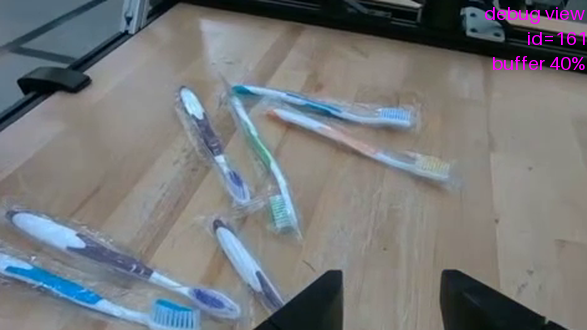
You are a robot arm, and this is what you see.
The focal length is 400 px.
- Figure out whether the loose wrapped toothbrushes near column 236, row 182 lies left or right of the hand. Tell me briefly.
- Looks like left.
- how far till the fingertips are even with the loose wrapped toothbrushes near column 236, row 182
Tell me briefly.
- 21.2 centimeters in the pointing direction.
